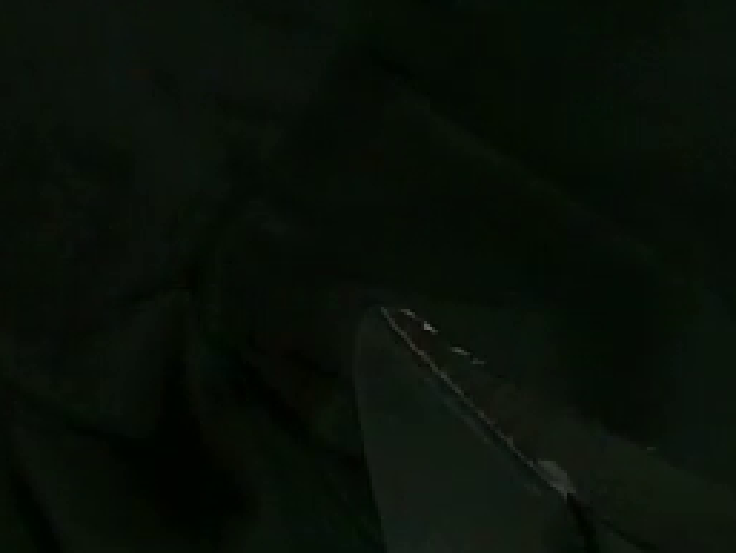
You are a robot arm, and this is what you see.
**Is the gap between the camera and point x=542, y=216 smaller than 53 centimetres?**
yes

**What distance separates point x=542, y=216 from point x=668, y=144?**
3.0 centimetres

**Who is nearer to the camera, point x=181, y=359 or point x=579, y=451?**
point x=579, y=451

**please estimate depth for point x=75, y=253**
22.4 centimetres

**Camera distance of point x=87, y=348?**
22.6 centimetres

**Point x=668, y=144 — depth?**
24.8 centimetres

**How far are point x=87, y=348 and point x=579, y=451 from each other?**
14.7 centimetres

